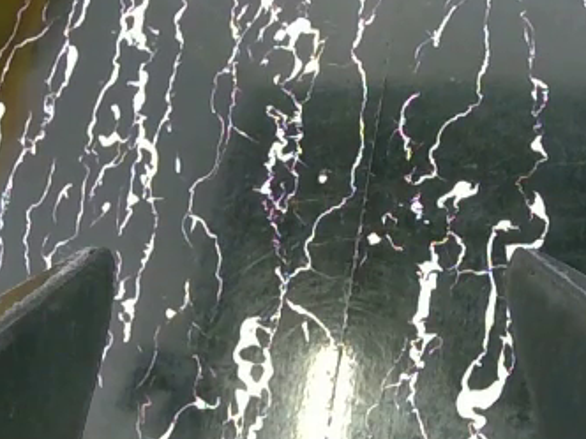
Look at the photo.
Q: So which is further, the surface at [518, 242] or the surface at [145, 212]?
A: surface at [145, 212]
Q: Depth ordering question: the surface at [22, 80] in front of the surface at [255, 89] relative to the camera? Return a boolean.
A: false
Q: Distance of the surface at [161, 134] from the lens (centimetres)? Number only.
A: 46.3
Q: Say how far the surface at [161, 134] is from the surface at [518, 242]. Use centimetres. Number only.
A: 24.0
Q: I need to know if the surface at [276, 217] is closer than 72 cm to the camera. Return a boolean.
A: true
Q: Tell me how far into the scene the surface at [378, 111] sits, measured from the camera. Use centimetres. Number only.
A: 40.5
